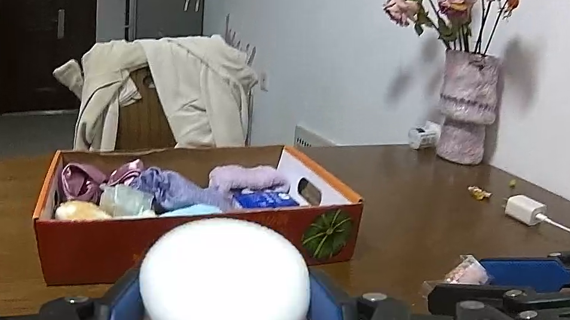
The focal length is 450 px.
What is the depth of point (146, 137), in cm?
131.4
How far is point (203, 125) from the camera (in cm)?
131.1
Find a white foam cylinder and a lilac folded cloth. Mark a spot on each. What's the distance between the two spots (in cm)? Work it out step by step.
White foam cylinder: at (224, 302), depth ≈ 11.7 cm
Lilac folded cloth: at (248, 178), depth ≈ 59.9 cm
Difference in the image plane ≈ 3.7 cm
Depth difference = 59.9 - 11.7 = 48.2 cm
Distance = sqrt(difference in the image plane^2 + depth difference^2) = sqrt(3.7^2 + 48.2^2) = 48.3 cm
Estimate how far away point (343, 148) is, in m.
0.920
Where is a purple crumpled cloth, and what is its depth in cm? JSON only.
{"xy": [170, 186], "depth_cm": 53.7}
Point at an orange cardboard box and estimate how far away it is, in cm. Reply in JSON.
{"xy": [90, 252], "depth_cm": 38.8}
